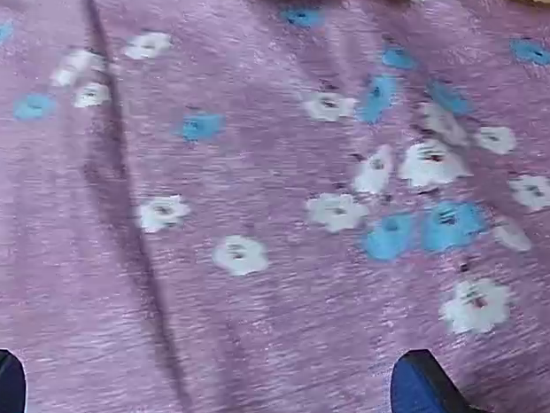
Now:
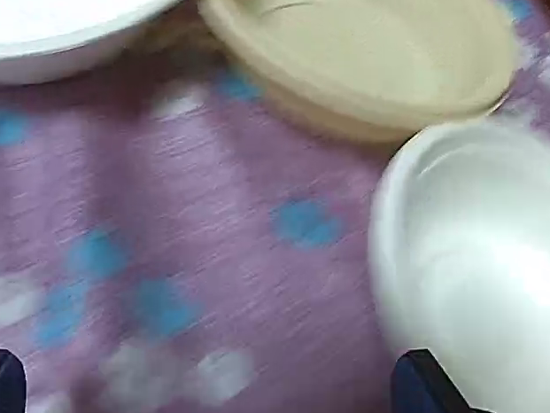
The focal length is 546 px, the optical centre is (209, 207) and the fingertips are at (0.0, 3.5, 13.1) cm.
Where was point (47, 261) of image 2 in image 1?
[357, 79]
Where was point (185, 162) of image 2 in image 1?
[440, 23]
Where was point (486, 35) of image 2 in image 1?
out of view
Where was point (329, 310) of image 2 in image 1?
out of view
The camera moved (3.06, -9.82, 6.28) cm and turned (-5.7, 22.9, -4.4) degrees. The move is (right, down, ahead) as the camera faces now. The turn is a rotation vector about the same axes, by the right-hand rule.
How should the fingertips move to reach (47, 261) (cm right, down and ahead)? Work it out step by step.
In image 1: (357, 79)
Lens distortion: small
With the camera's turn undone = (357, 79) rotated by (5.7, -22.9, 4.4) degrees = (147, 28)
Parallax in y = 28 - 261 = -233 px
Pixels from centre = 28 - 207 = -179 px
Depth = (focal length * move down - pixels from centre * move ahead) / parallax = (546 * (-9.82) - (-179) * 6.28) / (-233) = (-5361.72 - (-1124.12)) / (-233) = -4237.6 / (-233) = 18.2 cm
Right of the camera ≈ -5.6 cm
Down from the camera ≈ 1.8 cm
Offset = (right, down, depth) - fingertips = (-5.6, 1.8, 18.2) - (0.0, 3.5, 13.1) = (-5.6, -1.7, 5.1) cm
Would the fingertips close on that exact spot? no
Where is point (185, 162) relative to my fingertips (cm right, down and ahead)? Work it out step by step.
In image 1: (440, 23)
Lens distortion: too large to triangulate
Estimated depth ≈ 20.6 cm
Right of the camera = (x - centre x) * depth / focal length = (185 - 209) * 20.6 / 546 = -0.9 cm
Down from the camera = (y - centre y) * depth / focal length = (162 - 207) * 20.6 / 546 = -1.7 cm
Offset = (right, down, depth) - fingertips = (-0.9, -1.7, 20.6) - (0.0, 3.5, 13.1) = (-0.9, -5.2, 7.5) cm
Would the fingertips close on that exact spot? no
